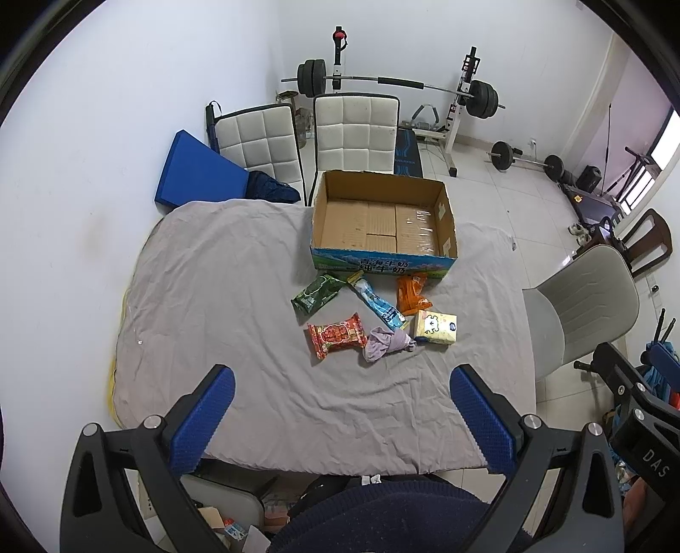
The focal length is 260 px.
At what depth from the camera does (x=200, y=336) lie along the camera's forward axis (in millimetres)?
498

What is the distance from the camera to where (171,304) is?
0.53 meters

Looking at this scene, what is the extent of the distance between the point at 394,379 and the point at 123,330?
2.175 ft

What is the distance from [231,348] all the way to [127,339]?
1.014 feet

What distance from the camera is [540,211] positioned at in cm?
192.1

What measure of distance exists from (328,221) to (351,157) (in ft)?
2.61

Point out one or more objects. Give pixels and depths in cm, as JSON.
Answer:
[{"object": "green packet", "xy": [317, 294], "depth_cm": 53.1}, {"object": "blue tube packet", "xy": [376, 304], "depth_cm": 53.7}, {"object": "grey-clothed table", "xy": [213, 298], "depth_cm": 53.9}, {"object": "yellow tissue pack", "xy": [436, 328], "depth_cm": 49.5}, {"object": "red packet", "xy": [337, 335], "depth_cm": 49.7}, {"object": "crumpled lilac cloth", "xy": [385, 343], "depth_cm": 48.1}]

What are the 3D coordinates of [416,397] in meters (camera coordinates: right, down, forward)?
(0.138, 0.210, 0.455)

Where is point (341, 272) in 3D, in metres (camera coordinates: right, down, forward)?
(-0.008, -0.033, 0.562)

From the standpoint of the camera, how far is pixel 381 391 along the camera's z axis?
46.2 centimetres

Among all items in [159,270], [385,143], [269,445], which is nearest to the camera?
[269,445]

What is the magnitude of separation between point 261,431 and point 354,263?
38.3 cm

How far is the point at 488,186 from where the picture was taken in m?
2.00

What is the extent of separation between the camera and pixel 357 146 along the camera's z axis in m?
1.19

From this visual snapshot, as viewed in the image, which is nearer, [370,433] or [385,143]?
[370,433]

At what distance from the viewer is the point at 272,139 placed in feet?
3.47

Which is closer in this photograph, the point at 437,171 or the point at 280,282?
the point at 280,282

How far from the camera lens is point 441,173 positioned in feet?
6.66
